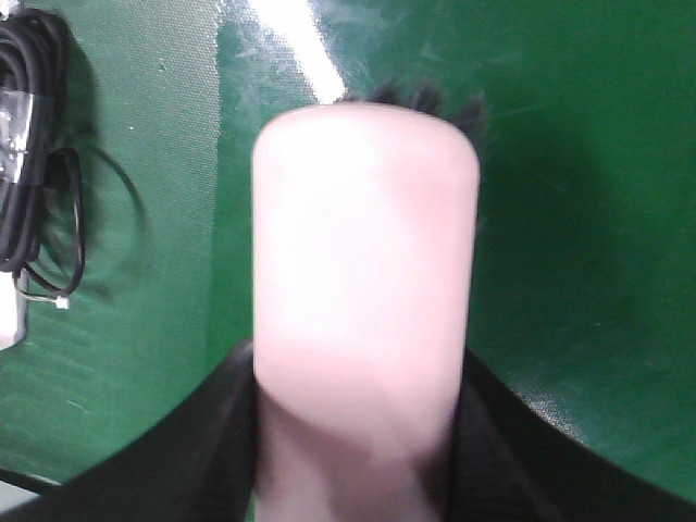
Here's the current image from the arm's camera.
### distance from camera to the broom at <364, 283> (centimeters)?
9.5 cm

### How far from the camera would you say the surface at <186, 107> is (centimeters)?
21.9 cm

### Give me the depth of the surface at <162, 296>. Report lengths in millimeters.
248 mm

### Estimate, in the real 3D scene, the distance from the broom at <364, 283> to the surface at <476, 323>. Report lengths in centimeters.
13.8 cm

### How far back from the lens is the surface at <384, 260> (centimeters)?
9.5 cm

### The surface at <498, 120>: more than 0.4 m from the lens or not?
nope

